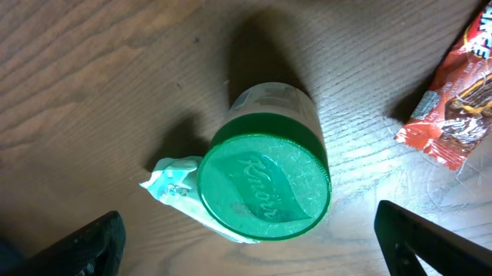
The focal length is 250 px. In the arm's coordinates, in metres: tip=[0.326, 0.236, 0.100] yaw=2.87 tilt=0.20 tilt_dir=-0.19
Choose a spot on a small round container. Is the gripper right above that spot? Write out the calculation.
Small round container: at (265, 184)
Going straight down, the gripper lands at: (253, 190)
Error right in the image ≈ 0.005 m
Error up in the image ≈ 0.004 m
Image right, in the arm's axes = (cos(yaw), sin(yaw)) = (cos(2.87), sin(2.87)) = (-0.963, 0.268)
Image up, in the arm's axes = (-sin(yaw), cos(yaw)) = (-0.268, -0.963)
Move = error right * image right + error up * image up = 0.005 * (-0.963, 0.268) + 0.004 * (-0.268, -0.963) = (-0.006, -0.003) m
Goal = tip + move = (0.326, 0.236) + (-0.006, -0.003) = (0.320, 0.233) m
Distance to move = sqrt((-0.006)^2 + (-0.003)^2) = 0.007 m
Lined up (within 0.02 m)? 0.007 < 0.02, so yes
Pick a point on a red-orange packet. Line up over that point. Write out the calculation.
Red-orange packet: at (448, 126)
Going straight down, the gripper lands at: (253, 190)
Error right in the image ≈ 0.110 m
Error up in the image ≈ 0.012 m
Image right, in the arm's axes = (cos(yaw), sin(yaw)) = (cos(2.87), sin(2.87)) = (-0.963, 0.268)
Image up, in the arm's axes = (-sin(yaw), cos(yaw)) = (-0.268, -0.963)
Move = error right * image right + error up * image up = 0.110 * (-0.963, 0.268) + 0.012 * (-0.268, -0.963) = (-0.109, 0.018) m
Goal = tip + move = (0.326, 0.236) + (-0.109, 0.018) = (0.217, 0.254) m
Distance to move = sqrt((-0.109)^2 + 0.018^2) = 0.110 m
Lined up to begin with (within 0.02 m)? 0.110 >= 0.02, so no
